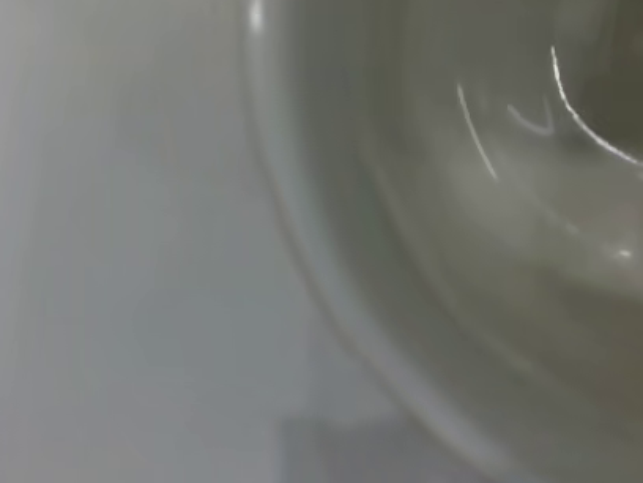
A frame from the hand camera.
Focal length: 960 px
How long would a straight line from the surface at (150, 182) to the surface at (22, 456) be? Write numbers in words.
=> Three inches.
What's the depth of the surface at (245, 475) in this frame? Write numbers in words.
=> Eight inches.
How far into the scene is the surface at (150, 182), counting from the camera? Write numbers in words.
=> Eight inches.
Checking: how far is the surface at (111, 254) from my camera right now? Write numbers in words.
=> Eight inches.
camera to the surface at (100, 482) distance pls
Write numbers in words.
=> Eight inches.
